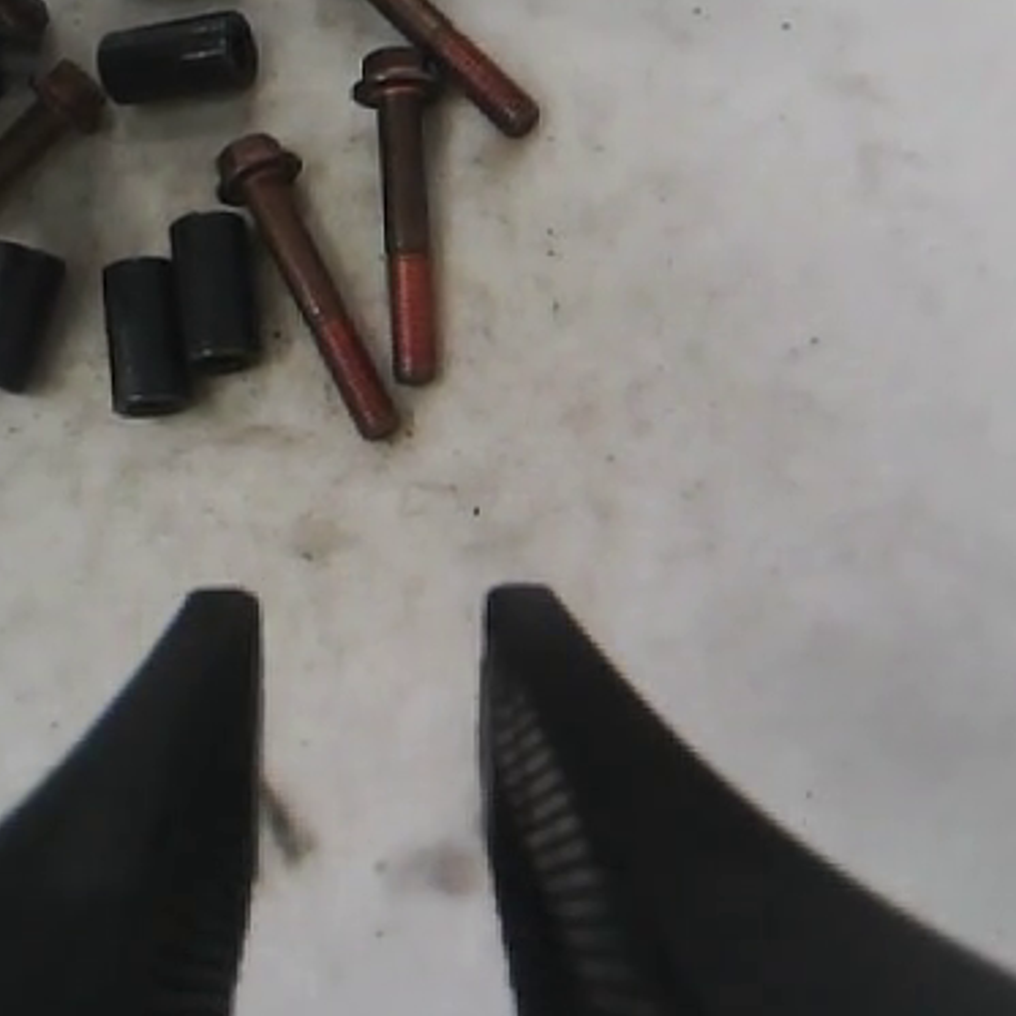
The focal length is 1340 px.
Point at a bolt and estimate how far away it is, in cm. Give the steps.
Position in the image: (257, 170)
Edge pixels: (239, 143), (396, 408)
Span in the image = √((396 − 239)² + (408 − 143)²) = 308 px
Real span ≈ 6.9 cm
Distance = focal length × real span ÷ span in the image = 1340 × 6.9 ÷ 308 = 30.0 cm
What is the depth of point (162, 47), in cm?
31.2
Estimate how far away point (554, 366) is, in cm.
27.8
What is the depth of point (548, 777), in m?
0.09
